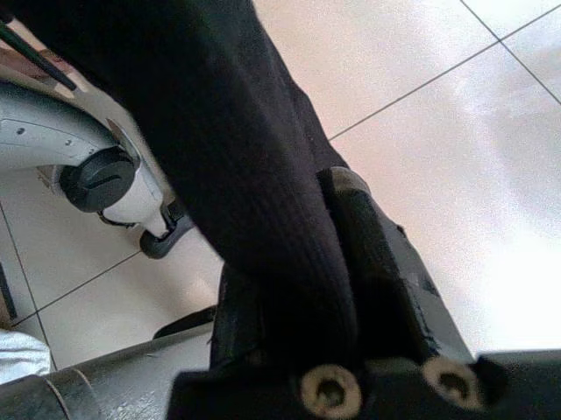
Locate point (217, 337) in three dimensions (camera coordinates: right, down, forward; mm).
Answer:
(-13, 26, 69)

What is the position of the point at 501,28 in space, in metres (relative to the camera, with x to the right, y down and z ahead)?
(0.446, -0.365, 0.689)

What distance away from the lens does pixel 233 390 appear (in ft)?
0.199

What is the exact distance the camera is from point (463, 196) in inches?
24.64

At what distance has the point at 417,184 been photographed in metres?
0.647

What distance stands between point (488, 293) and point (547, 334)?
0.336 feet

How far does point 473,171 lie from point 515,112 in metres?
0.144

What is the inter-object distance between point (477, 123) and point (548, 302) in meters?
0.337

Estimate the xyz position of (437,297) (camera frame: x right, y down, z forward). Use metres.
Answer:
(0.028, 0.016, 0.062)

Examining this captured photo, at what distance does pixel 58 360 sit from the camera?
2.263 ft

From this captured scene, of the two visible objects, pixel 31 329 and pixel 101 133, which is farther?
pixel 31 329

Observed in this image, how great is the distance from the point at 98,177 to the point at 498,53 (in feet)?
2.482

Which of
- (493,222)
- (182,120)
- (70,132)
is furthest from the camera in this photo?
(493,222)

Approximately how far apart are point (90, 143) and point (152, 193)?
0.155 meters

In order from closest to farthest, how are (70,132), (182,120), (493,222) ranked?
(182,120) < (70,132) < (493,222)

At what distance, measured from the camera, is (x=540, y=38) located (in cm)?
66.9

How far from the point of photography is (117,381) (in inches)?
6.50

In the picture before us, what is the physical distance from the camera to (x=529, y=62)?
0.662 meters

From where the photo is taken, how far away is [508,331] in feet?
1.847

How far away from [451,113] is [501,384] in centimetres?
71.6

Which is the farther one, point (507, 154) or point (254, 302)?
point (507, 154)

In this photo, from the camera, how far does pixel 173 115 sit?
6.1 cm

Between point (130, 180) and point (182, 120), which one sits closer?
point (182, 120)
